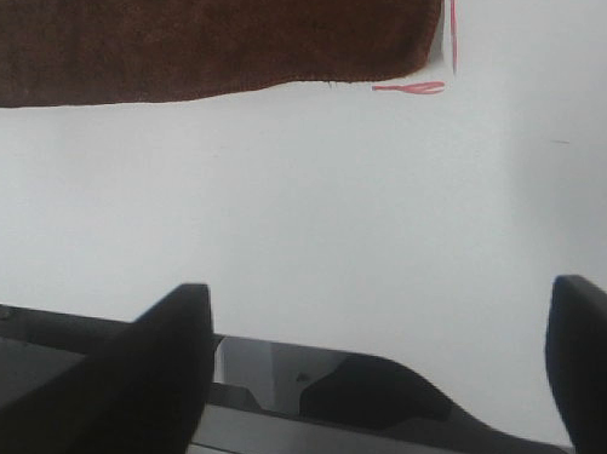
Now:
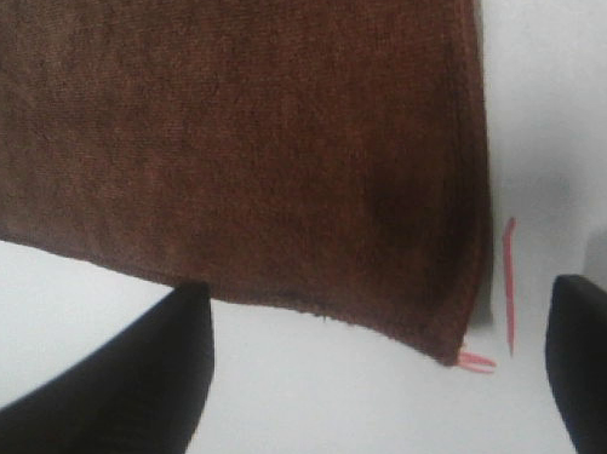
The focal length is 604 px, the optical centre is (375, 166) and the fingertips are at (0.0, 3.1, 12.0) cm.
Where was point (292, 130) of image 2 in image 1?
out of view
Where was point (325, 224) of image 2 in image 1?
[333, 18]
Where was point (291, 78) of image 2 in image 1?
out of view
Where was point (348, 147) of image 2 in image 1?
out of view
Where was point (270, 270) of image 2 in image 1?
[290, 62]
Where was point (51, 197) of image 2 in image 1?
[93, 57]
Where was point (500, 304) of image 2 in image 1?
[448, 43]
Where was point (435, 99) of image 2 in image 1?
out of view
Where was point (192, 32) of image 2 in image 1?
out of view
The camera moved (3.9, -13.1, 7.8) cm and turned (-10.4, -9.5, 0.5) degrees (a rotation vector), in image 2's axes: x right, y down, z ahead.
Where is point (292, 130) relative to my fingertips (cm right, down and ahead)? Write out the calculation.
In image 1: out of view, so can't triangulate
Estimated depth: about 17.2 cm
Right of the camera = (x - centre x) * depth / focal length = (292 - 375) * 17.2 / 604 = -2.4 cm
Down from the camera = (y - centre y) * depth / focal length = (130 - 166) * 17.2 / 604 = -1.0 cm
From the fingertips = (right, down, depth) - fingertips = (-2.4, -1.0, 17.2) - (0.0, 3.1, 12.0) = (-2.4, -4.1, 5.2) cm
Is that point where the fingertips would close? no
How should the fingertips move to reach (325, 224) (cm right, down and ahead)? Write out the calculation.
In image 1: (333, 18)
Lens distortion: small
With the camera's turn undone = (333, 18) rotated by (10.4, 9.5, -0.5) degrees = (432, -106)
Parallax in y = -106 - 224 = -330 px
Pixels from centre = -106 - 166 = -272 px
Depth = (focal length * move down - pixels from centre * move ahead) / parallax = (604 * (-13.1) - (-272) * 7.8) / (-330) = (-7912.4 - (-2121.6)) / (-330) = -5790.8 / (-330) = 17.5 cm
Right of the camera = (x - centre x) * depth / focal length = (325 - 375) * 17.5 / 604 = -1.4 cm
Down from the camera = (y - centre y) * depth / focal length = (224 - 166) * 17.5 / 604 = 1.7 cm
From the fingertips = (right, down, depth) - fingertips = (-1.4, 1.7, 17.5) - (0.0, 3.1, 12.0) = (-1.4, -1.4, 5.5) cm
Is that point where the fingertips would close? no
